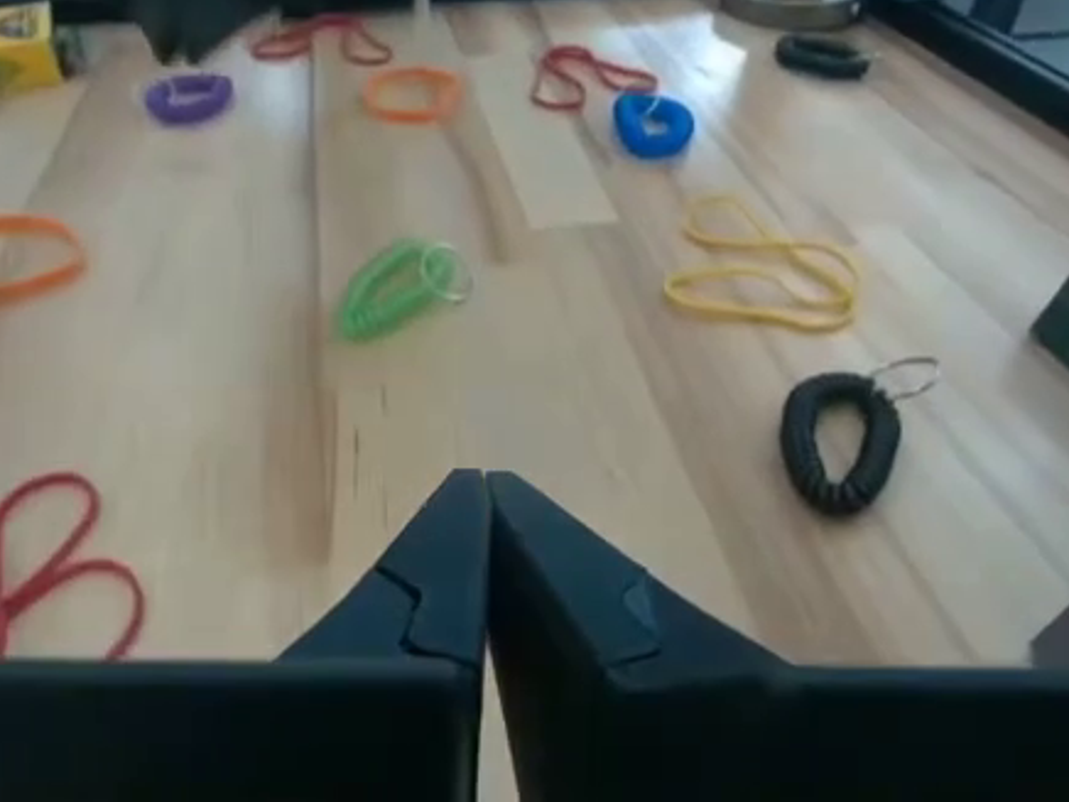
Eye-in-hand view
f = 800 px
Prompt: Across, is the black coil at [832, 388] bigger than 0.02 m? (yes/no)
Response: Yes

